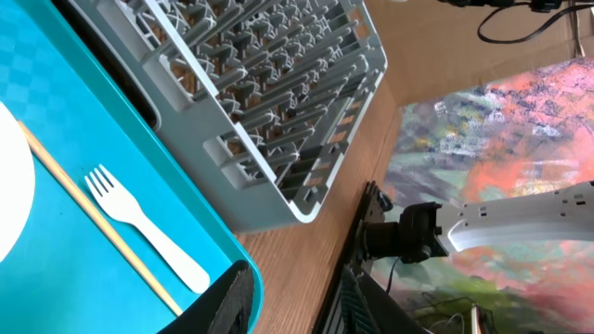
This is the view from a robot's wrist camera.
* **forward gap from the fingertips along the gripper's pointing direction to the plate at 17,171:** 11.7 centimeters.
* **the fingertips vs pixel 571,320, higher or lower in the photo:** Higher.
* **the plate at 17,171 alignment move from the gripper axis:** 19.7 centimeters to the left, 2.2 centimeters down.
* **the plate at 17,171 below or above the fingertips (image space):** Above.
